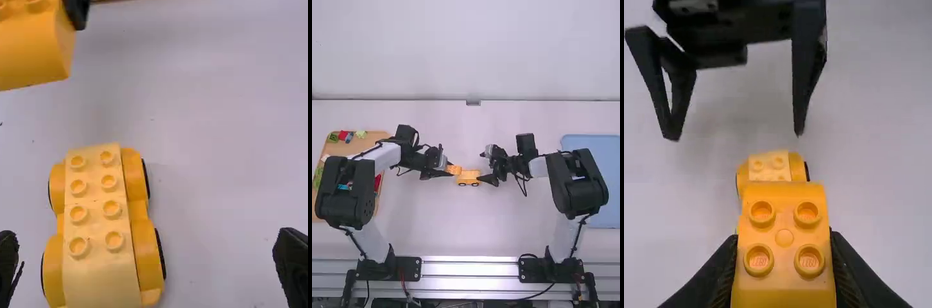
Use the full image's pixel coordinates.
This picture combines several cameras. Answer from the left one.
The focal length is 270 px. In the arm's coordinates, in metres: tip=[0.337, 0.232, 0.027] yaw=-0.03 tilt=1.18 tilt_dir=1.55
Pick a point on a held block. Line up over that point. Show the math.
Held block: pixel (29, 39)
Spot straight below the gripper: (151, 279)
Error right in the image ~ -0.043 m
Error up in the image ~ 0.062 m
Image right, in the arm's axes = (cos(yaw), sin(yaw)) = (cos(-0.03), sin(-0.03)) = (1.000, -0.030)
Image up, in the arm's axes = (-sin(yaw), cos(yaw)) = (0.030, 1.000)
Move = error right * image right + error up * image up = -0.043 * (1.000, -0.030) + 0.062 * (0.030, 1.000) = (-0.041, 0.063) m
Target = tip + move = (0.337, 0.232) + (-0.041, 0.063) = (0.296, 0.295) m
Distance to move = sqrt((-0.041)**2 + 0.063**2) = 0.075 m
Lined up before the move (within 0.02 m)? 0.075 >= 0.02, so no
